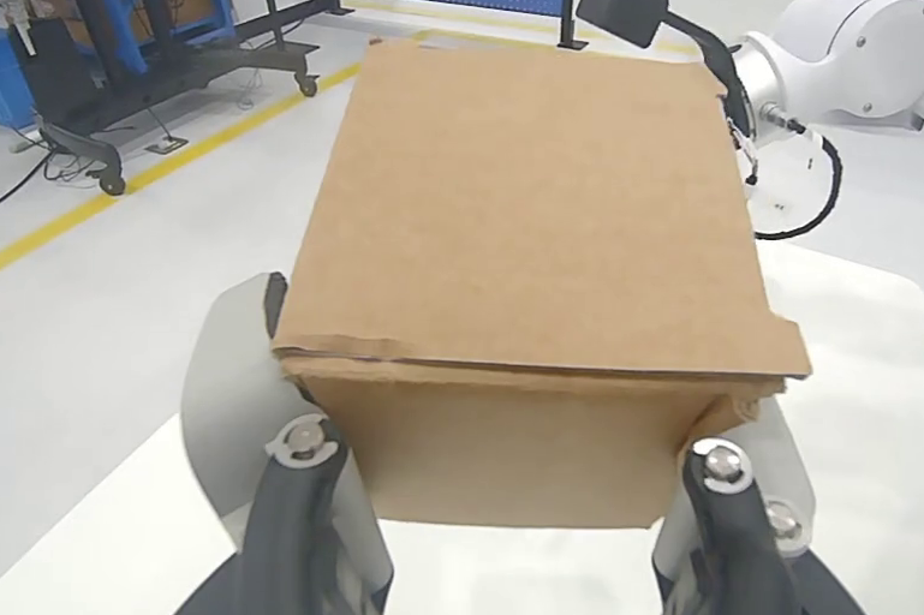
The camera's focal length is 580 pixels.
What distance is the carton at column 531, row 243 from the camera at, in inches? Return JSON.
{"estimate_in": 3.9}
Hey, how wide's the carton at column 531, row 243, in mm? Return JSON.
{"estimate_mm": 79}
